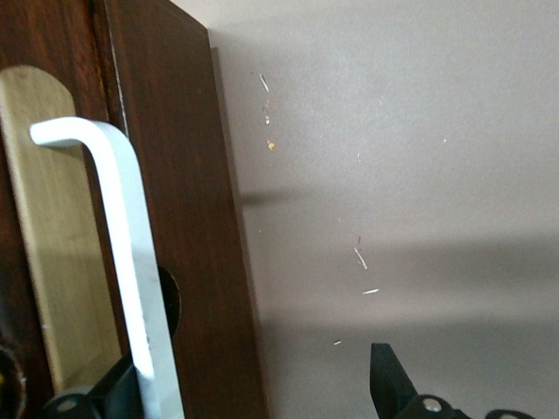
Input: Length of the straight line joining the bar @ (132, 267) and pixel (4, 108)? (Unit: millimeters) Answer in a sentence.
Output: From the bar @ (132, 267) to pixel (4, 108) it is 66mm.
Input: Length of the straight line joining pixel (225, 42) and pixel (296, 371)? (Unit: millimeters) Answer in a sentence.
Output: From pixel (225, 42) to pixel (296, 371) it is 252mm.
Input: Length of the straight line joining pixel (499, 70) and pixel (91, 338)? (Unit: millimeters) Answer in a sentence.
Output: From pixel (499, 70) to pixel (91, 338) it is 255mm.
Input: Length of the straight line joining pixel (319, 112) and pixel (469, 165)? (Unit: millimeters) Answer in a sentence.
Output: From pixel (319, 112) to pixel (469, 165) it is 103mm.
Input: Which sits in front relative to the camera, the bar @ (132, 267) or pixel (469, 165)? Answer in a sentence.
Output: Of the bar @ (132, 267) and pixel (469, 165), the one in front from the camera's view is the bar @ (132, 267).
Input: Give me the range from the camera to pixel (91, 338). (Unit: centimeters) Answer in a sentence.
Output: The camera sees pixel (91, 338) at a depth of 13.9cm.
